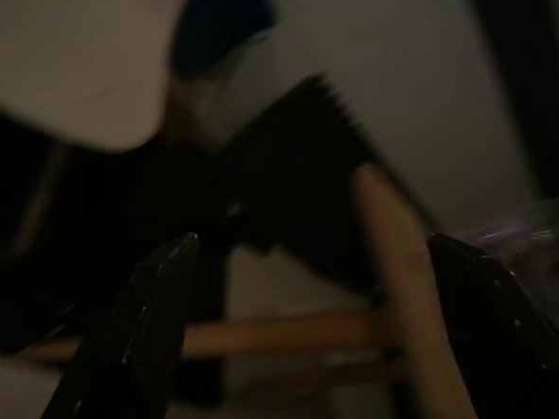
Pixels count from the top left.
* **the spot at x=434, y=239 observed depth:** 4.1 in
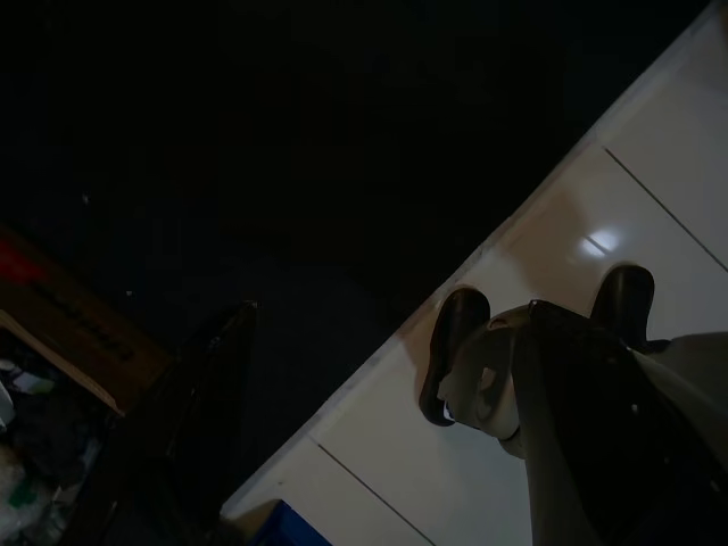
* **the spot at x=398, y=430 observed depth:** 26.9 in
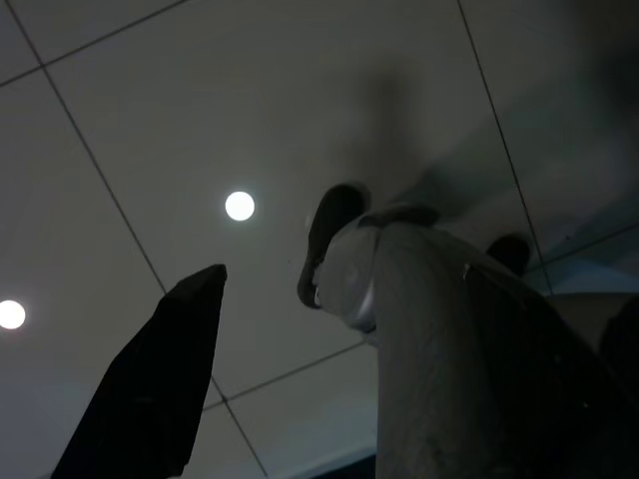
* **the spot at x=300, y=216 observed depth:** 23.0 in
